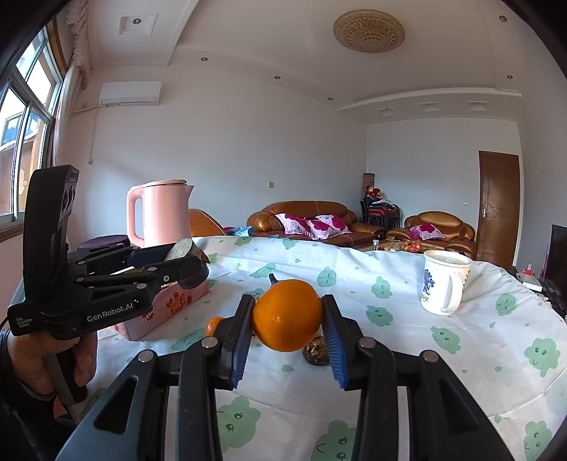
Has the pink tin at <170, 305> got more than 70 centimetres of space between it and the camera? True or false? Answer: false
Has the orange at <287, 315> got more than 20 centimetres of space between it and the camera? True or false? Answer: false
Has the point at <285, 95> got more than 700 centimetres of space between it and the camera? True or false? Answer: false
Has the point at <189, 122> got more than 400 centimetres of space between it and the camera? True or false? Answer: false
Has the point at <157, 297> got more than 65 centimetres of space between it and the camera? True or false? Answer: false
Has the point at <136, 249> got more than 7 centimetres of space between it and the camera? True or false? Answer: true
